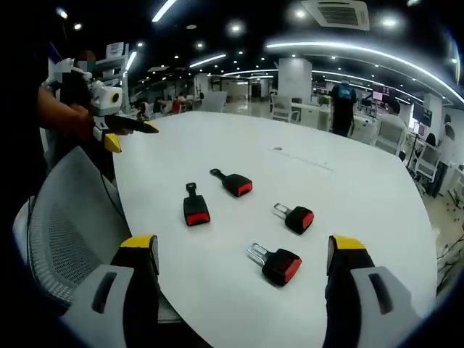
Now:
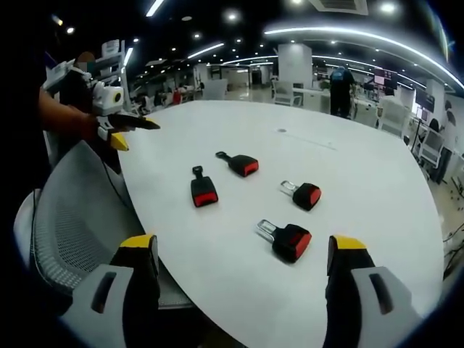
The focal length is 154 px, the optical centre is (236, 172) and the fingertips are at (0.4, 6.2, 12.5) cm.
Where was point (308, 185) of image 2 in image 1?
[301, 209]
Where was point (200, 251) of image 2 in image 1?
[190, 271]
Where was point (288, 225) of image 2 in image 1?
[279, 249]
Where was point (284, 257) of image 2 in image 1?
[273, 281]
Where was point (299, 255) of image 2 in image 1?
[288, 280]
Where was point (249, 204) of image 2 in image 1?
[241, 226]
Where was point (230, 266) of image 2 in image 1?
[220, 288]
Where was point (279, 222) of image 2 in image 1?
[270, 247]
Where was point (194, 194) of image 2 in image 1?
[186, 213]
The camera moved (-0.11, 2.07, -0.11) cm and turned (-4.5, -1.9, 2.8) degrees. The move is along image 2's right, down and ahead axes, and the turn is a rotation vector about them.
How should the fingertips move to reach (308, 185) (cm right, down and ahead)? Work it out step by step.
Match in image 1: (301, 209)
Lens distortion: small
Without the rotation = (301, 209) rotated by (4.5, 1.9, -2.8) degrees = (308, 194)
Disparity in y = 194 − 185 = 9 px, too small to triangulate
Depth ≈ 30.2 cm
Right of the camera ≈ 15.4 cm
Down from the camera ≈ 2.8 cm
Offset = (right, down, depth) − fingertips = (15.4, 2.8, 30.2) − (0.4, 6.2, 12.5) = (15.0, -3.4, 17.7) cm
Would the fingertips close on that exact spot? no
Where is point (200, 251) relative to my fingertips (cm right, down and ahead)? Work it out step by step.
Match in image 1: (190, 271)
Lens distortion: too large to triangulate
Depth ≈ 22.9 cm
Right of the camera ≈ -6.0 cm
Down from the camera ≈ 13.4 cm
Offset = (right, down, depth) − fingertips = (-6.0, 13.4, 22.9) − (0.4, 6.2, 12.5) = (-6.4, 7.2, 10.4) cm
Would the fingertips close on that exact spot? no
